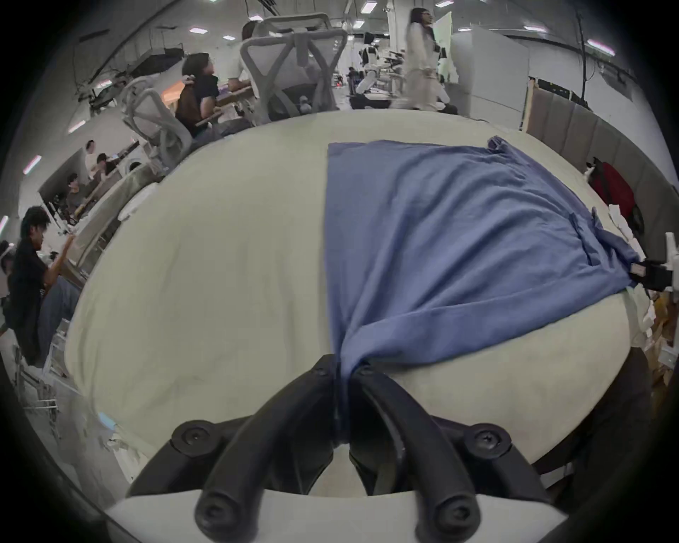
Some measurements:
| the spot at pixel (276, 243) vs the spot at pixel (459, 117) nearer | spot at pixel (276, 243) |
| distance from camera to the spot at pixel (217, 391) (centimetres) | 13.0 |
| nearer of the spot at pixel (279, 314) and the spot at pixel (456, 319) | spot at pixel (456, 319) |
| depth reading for the spot at pixel (276, 375) (centimetres) | 13.9 |
| the spot at pixel (322, 275) z distance from camera (centimetres) | 19.1 |
| straight-line distance the spot at pixel (276, 375) to the spot at pixel (279, 314) (centimetres) | 5.4 |
